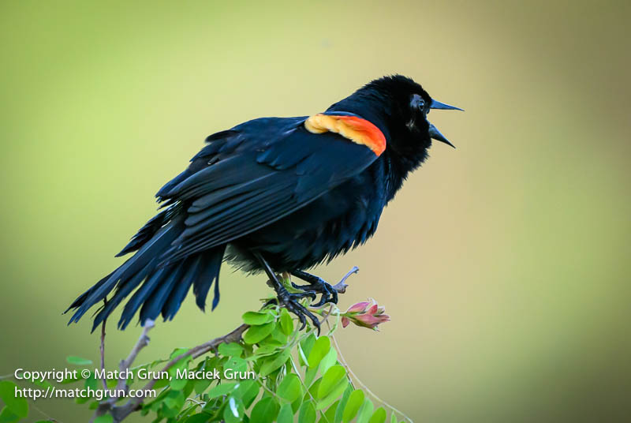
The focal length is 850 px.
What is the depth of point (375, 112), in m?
0.490
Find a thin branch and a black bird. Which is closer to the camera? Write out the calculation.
Thin branch: pixel (103, 347), depth ≈ 32.5 cm
Black bird: pixel (274, 201), depth ≈ 40.3 cm
Compare the depths: 32.5 < 40.3
Closer: thin branch
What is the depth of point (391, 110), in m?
0.495
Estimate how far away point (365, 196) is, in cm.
44.0
